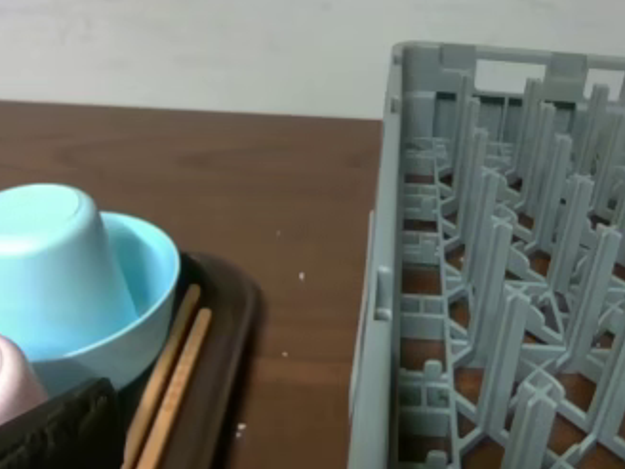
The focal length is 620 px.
Operator: Not the pixel distance, the real one: how far is the surface at column 6, row 346 from the surface at column 342, row 182, in cm?
Robot: 31.7
Operator: depth of the surface at column 6, row 346
(in cm)
Robot: 23.0
Operator: Depth ordering question: the surface at column 585, row 75 in front of the surface at column 58, row 191 relative to the camera? Reply YES or NO.
Robot: NO
Operator: Quick one: depth of the surface at column 48, row 239, in cm?
Robot: 28.0
Operator: From this vantage point, how far off is the surface at column 342, row 182, in cm?
Robot: 50.8
